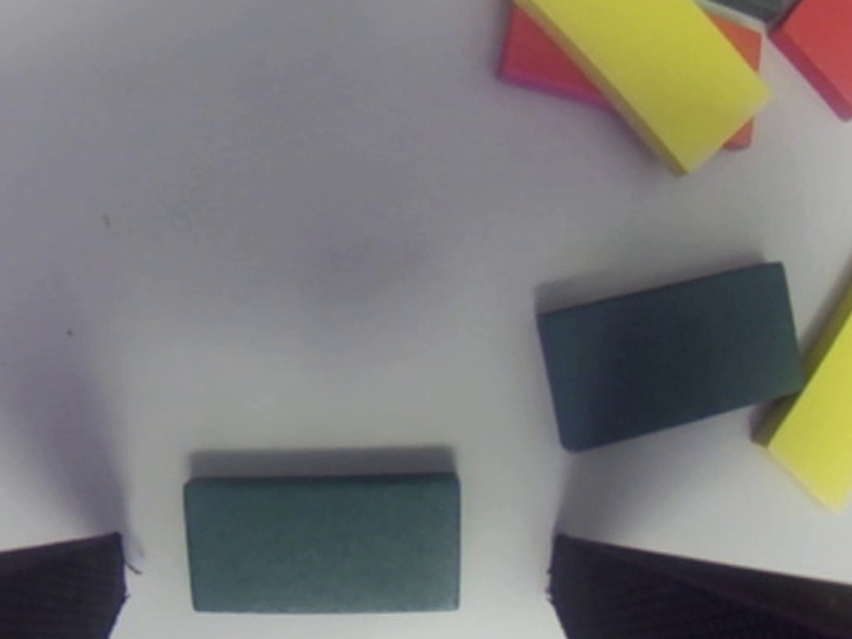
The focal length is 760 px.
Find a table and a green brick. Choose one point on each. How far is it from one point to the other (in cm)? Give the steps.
Table: pixel (245, 136), depth ≈ 11.3 cm
Green brick: pixel (322, 542), depth ≈ 11.1 cm
Difference across the image ≈ 6.3 cm
Depth difference = 11.3 − 11.1 = 0.2 cm
Straight-line distance = √(difference across the image² + depth difference²) = √(6.3² + 0.2²) = 6.3 cm
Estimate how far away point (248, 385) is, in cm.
11.6
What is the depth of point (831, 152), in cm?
10.8
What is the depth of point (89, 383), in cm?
11.7
